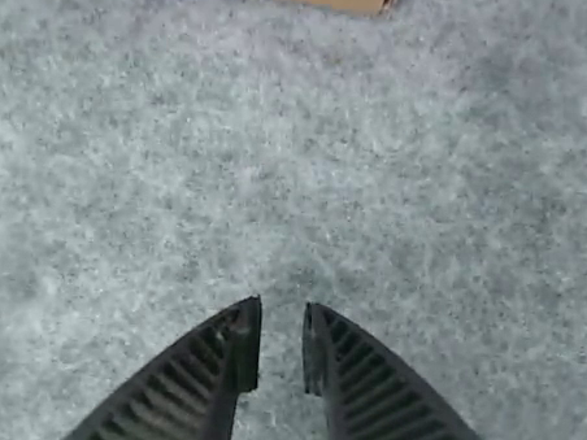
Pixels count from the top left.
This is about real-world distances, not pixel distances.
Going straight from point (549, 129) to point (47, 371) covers 0.14 m.
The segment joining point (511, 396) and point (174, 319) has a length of 0.08 m.
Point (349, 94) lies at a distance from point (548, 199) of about 0.06 m.
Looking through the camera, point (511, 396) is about 0.14 m away.
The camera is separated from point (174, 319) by 0.14 m.
